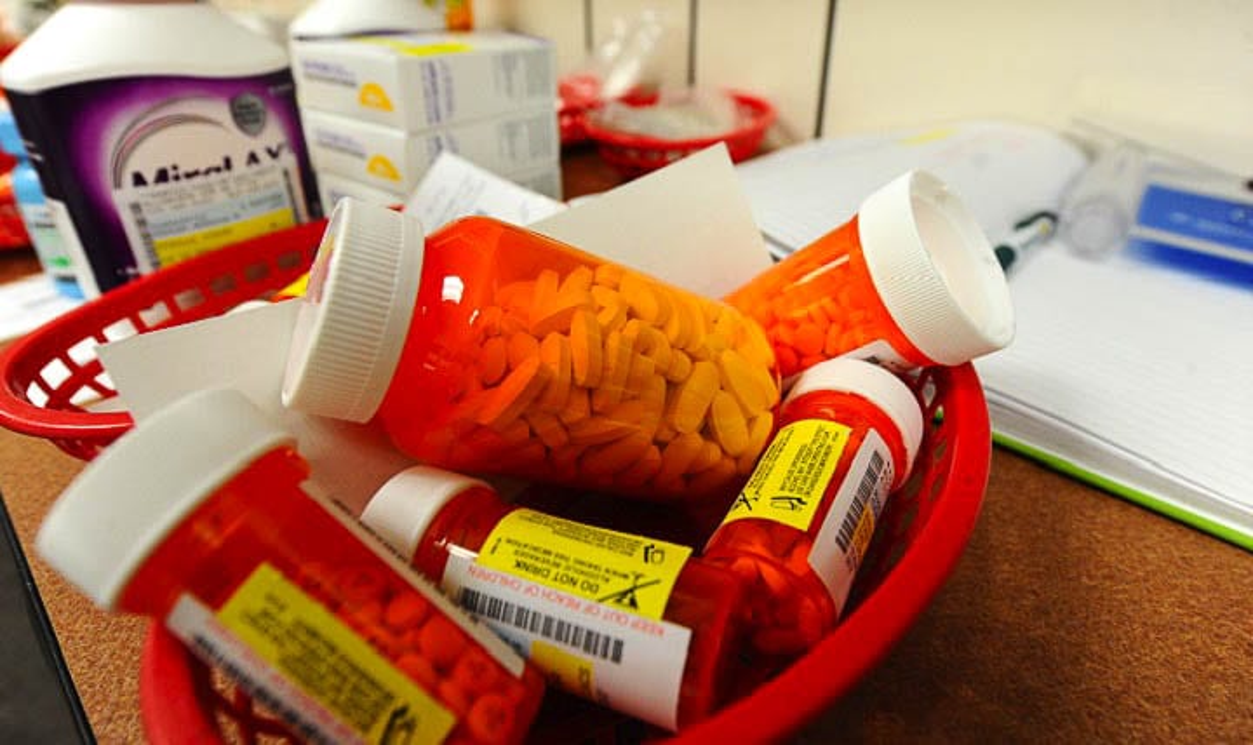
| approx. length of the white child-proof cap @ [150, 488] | 4.4 centimeters |
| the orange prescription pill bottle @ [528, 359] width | 5.6 centimeters |
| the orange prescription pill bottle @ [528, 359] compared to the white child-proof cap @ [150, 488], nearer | the white child-proof cap |
